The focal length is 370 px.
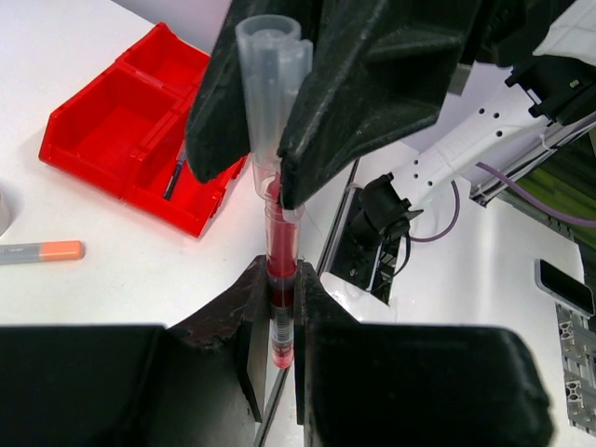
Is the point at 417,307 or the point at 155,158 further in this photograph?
the point at 417,307

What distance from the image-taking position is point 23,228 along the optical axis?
1.531 feet

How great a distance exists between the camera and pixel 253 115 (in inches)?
3.02

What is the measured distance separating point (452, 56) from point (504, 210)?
2.874ft

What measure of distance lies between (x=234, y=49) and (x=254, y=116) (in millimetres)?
13

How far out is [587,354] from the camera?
2.375ft

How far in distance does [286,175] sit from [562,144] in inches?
31.69

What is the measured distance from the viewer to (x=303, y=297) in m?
0.101

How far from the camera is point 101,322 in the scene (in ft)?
1.469

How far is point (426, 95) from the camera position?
116 mm

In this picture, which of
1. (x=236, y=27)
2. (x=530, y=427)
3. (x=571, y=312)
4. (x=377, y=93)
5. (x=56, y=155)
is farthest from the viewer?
(x=571, y=312)

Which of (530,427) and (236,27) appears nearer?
(530,427)

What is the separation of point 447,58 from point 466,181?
32.34 inches

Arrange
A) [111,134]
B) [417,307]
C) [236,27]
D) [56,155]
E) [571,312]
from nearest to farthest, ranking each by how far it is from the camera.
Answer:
[236,27], [56,155], [111,134], [417,307], [571,312]

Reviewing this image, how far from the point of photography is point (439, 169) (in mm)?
483

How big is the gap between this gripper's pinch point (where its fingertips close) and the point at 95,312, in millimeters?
398

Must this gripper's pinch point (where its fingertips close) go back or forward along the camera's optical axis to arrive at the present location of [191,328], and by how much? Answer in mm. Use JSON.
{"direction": "back", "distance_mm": 71}

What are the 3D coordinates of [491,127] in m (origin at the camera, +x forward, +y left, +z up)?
(0.437, -0.233, 0.120)

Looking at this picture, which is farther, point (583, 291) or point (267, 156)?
point (583, 291)

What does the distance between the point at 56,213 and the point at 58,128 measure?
0.115 meters

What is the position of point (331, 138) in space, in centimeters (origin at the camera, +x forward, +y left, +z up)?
(7.3, -0.7, 1.8)

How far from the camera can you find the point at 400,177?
518 mm

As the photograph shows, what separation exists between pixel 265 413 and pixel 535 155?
0.808 m

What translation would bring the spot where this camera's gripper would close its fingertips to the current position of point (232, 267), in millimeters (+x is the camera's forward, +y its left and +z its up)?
(396, 92, -44)

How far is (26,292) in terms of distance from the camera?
17.05 inches

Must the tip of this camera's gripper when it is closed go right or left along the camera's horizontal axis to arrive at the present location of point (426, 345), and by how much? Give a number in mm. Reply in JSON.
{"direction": "right", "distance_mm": 18}

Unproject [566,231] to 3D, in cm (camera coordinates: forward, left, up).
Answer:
(92.9, -69.0, -1.2)
